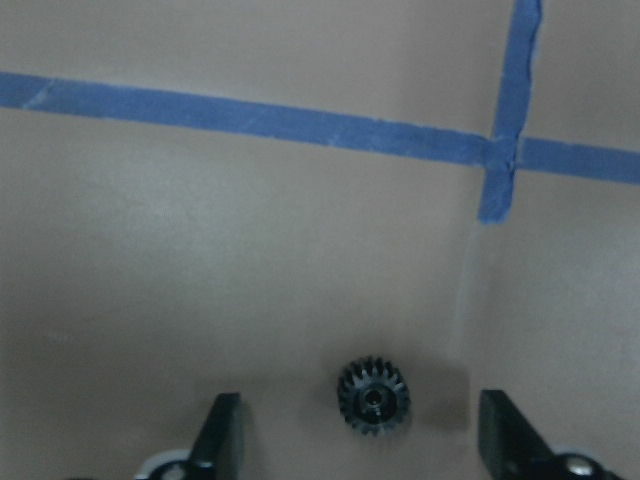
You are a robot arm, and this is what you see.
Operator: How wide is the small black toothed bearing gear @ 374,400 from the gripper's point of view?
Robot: 2.1 cm.
